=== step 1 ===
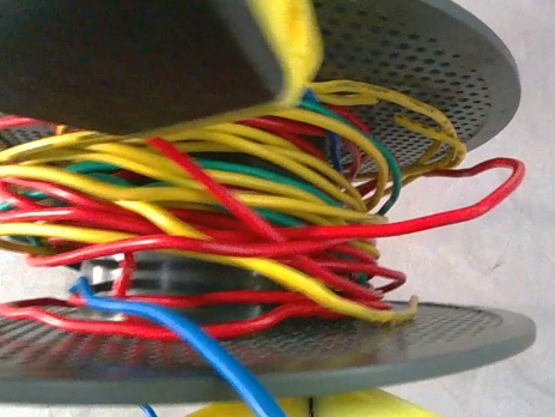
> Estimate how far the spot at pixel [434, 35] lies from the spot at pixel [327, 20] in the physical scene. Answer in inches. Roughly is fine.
1
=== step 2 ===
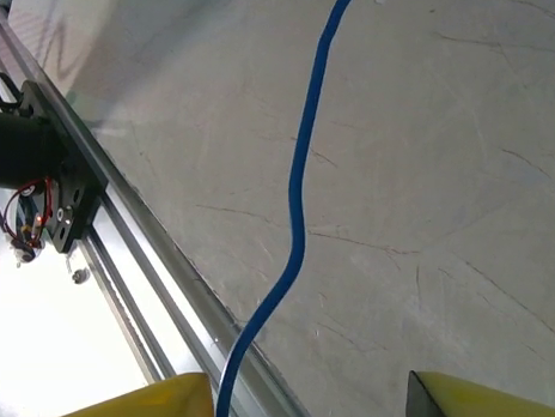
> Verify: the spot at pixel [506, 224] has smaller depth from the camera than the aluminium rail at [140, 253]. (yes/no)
yes
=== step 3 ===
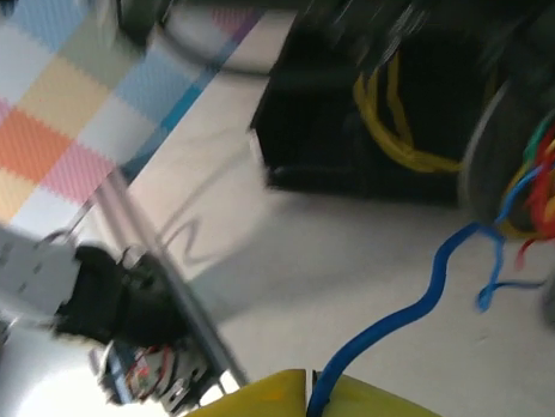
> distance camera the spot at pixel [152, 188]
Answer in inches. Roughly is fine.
26
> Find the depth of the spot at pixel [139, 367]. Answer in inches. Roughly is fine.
20
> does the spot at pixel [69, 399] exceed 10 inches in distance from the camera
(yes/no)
yes
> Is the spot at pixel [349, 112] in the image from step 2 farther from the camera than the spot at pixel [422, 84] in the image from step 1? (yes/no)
yes
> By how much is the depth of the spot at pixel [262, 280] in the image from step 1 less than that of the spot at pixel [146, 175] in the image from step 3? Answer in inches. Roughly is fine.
23
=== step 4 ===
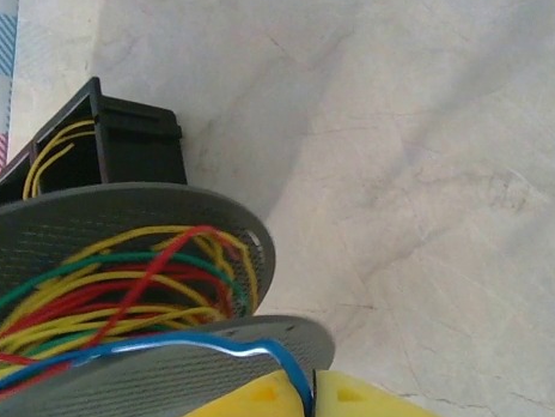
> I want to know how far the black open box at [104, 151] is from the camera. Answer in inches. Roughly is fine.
14
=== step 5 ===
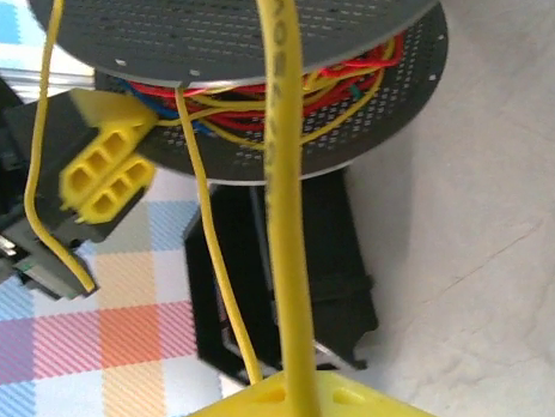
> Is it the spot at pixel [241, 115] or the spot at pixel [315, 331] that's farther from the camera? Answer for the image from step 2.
spot at pixel [241, 115]
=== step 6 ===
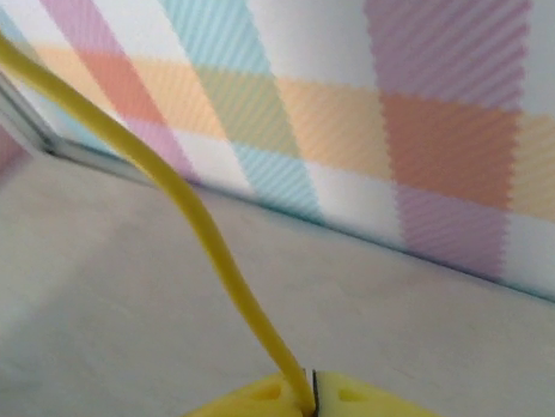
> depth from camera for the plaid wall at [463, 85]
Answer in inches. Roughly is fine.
10
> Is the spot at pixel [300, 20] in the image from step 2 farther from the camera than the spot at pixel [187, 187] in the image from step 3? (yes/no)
no
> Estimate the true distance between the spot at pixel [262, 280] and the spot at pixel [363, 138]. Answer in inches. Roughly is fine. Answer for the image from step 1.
2
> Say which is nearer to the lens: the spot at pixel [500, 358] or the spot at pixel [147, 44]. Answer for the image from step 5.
spot at pixel [147, 44]
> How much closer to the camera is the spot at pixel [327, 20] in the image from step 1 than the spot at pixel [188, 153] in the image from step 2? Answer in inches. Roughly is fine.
7
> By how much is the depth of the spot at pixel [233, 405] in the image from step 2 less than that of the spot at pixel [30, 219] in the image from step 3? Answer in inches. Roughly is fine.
20
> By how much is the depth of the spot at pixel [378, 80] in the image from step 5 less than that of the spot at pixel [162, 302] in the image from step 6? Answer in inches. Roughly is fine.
10
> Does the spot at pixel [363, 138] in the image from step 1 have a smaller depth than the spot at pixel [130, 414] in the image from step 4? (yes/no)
yes
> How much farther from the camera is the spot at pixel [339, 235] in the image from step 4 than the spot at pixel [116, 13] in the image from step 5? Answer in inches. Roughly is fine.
4
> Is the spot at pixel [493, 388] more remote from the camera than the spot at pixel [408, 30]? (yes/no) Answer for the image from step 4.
no
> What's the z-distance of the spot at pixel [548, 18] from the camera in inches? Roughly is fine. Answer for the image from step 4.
9
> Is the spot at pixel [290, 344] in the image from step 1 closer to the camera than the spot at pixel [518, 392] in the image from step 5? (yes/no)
yes
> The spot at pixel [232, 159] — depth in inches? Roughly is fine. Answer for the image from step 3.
23
